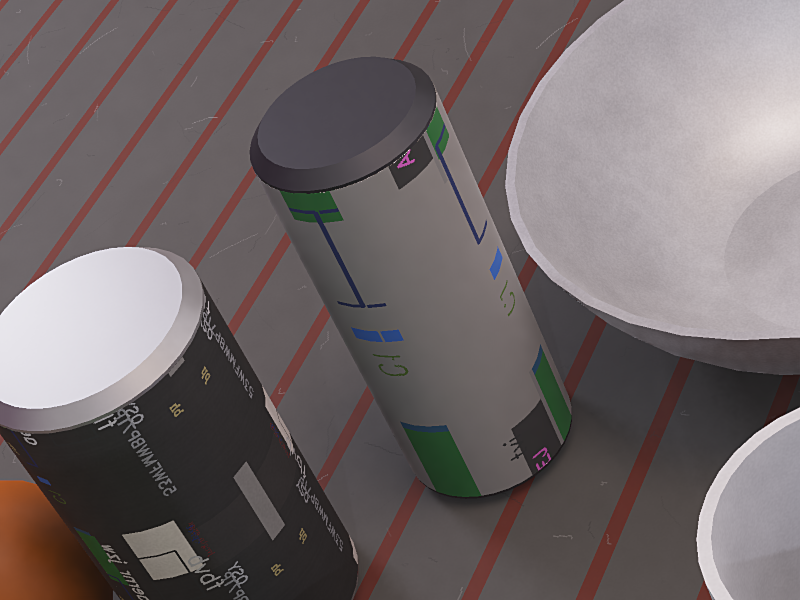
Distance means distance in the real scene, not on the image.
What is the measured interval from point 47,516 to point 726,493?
0.234 meters

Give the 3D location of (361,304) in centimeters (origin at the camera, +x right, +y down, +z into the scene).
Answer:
(-1.0, 0.1, 52.6)

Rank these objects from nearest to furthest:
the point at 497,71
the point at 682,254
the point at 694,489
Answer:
the point at 694,489, the point at 682,254, the point at 497,71

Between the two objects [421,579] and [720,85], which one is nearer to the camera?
[421,579]

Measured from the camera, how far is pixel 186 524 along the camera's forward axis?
0.512 meters

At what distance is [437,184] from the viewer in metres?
0.509

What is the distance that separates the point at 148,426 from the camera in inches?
19.29

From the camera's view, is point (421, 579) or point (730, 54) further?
point (730, 54)

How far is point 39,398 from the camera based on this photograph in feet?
1.608

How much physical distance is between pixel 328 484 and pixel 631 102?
0.523 feet

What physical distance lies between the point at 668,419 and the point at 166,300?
0.165m

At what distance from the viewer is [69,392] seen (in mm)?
487

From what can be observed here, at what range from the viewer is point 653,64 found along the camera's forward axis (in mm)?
638

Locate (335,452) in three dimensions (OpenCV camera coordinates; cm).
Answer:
(-2.1, 4.9, 61.9)

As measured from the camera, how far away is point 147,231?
2.433 feet

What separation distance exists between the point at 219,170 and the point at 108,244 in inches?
2.04

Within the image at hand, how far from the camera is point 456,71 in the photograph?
2.445 feet
